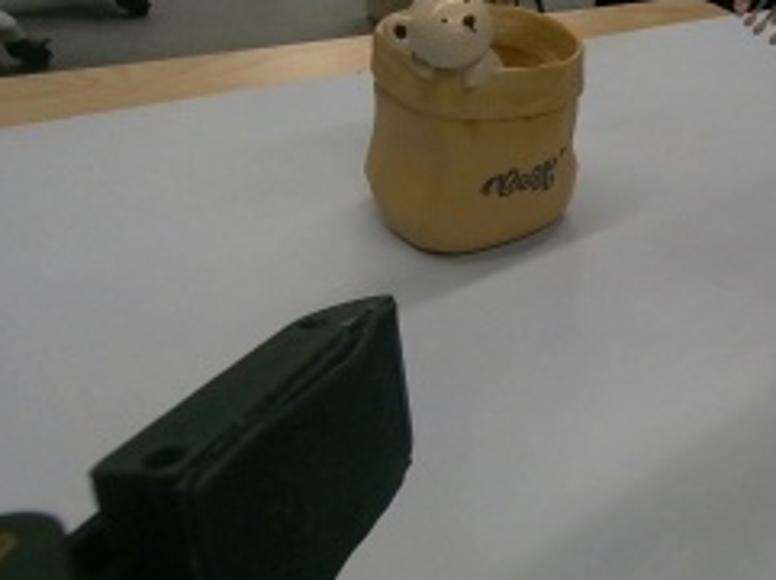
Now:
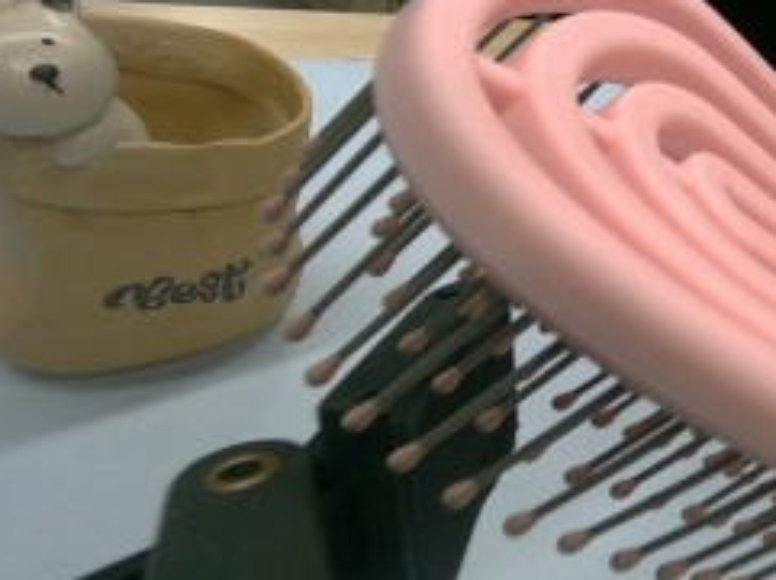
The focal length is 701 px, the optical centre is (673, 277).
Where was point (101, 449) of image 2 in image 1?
[490, 294]
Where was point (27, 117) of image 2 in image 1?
[457, 52]
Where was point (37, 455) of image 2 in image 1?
[457, 298]
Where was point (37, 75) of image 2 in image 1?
[466, 22]
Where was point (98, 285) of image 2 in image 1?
[479, 177]
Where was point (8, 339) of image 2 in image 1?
[425, 226]
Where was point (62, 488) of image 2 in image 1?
[479, 314]
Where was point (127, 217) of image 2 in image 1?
[496, 124]
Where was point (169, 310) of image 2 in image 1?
[514, 197]
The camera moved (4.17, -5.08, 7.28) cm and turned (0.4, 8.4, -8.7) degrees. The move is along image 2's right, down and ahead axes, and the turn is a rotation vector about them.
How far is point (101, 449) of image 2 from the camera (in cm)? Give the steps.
In image 1: (490, 294)
Lens distortion: small
With the camera's turn undone = (490, 294) rotated by (-0.4, -8.4, 8.7) degrees = (374, 263)
Shift in x = 374 − 101 = 273 px
Pixels from centre = 374 − 673 = -299 px
Depth = (focal length × move right − pixels from centre × move ahead) / shift = (701 × 4.17 − (-299) × 7.28) / 273 = (2923.17 − (-2176.72)) / 273 = 5099.89 / 273 = 18.7 cm
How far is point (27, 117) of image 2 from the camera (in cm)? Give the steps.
In image 1: (457, 52)
Lens distortion: small
With the camera's turn undone = (457, 52) rotated by (-0.4, -8.4, 8.7) degrees = (379, 6)
Shift in x = 379 − 27 = 352 px
Pixels from centre = 379 − 673 = -294 px
Depth = (focal length × move right − pixels from centre × move ahead) / shift = (701 × 4.17 − (-294) × 7.28) / 352 = (2923.17 − (-2140.32)) / 352 = 5063.49 / 352 = 14.4 cm
